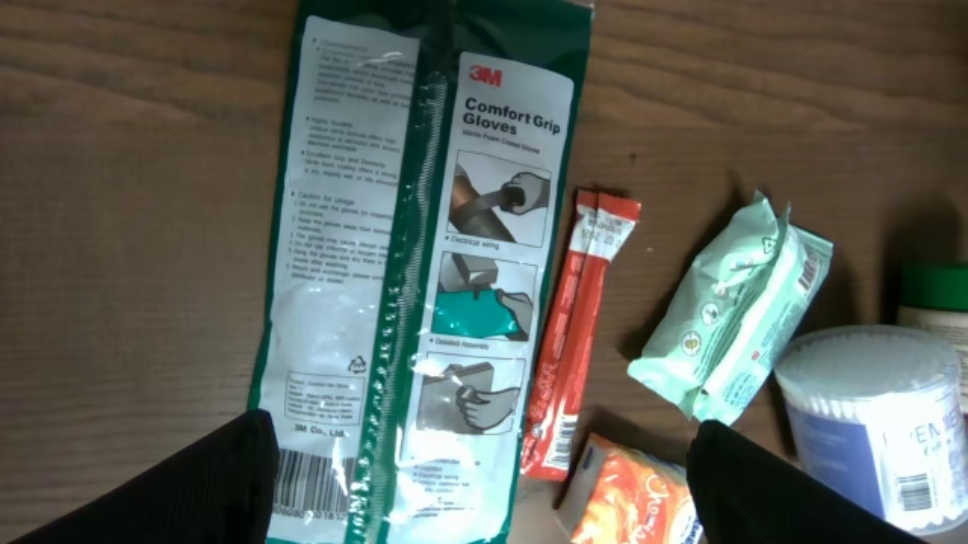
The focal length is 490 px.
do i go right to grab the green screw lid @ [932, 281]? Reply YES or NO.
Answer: YES
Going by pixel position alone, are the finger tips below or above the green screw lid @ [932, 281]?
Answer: In the image, the finger tips are below the green screw lid @ [932, 281].
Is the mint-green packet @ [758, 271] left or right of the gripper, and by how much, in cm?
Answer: It comes to 14.4 centimeters to the right.
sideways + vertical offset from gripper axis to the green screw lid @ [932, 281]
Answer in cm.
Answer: The gripper should go 25.9 centimeters to the right and 5.7 centimeters down.
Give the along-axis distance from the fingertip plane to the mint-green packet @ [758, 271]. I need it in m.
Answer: 0.164 meters ahead.
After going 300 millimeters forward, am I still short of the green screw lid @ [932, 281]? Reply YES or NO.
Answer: NO
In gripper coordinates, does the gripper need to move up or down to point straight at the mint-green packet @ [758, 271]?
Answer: Move the gripper down.
